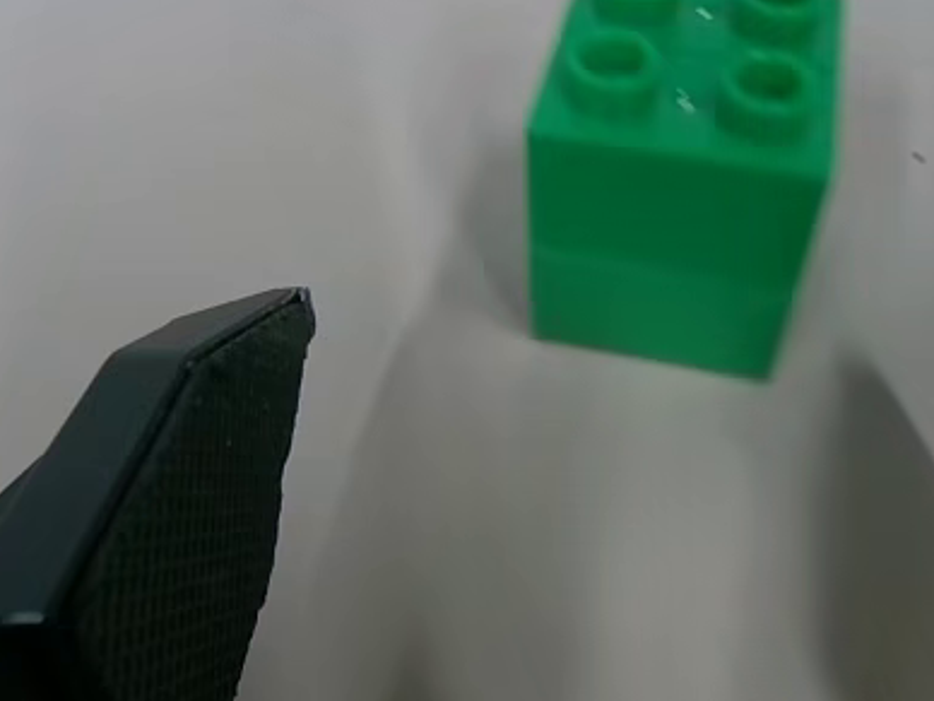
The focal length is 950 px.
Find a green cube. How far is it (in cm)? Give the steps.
Location: (689, 155)
Edge pixels: (527, 125), (830, 184)
Apparent size = √((830 − 527)² + (184 − 125)²) = 309 px
True size ≈ 3.1 cm
Depth = focal length × true size / apparent size = 950 × 3.1 / 309 = 9.5 cm
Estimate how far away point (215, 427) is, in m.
0.073
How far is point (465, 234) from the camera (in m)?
0.134
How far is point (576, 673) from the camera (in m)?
0.098
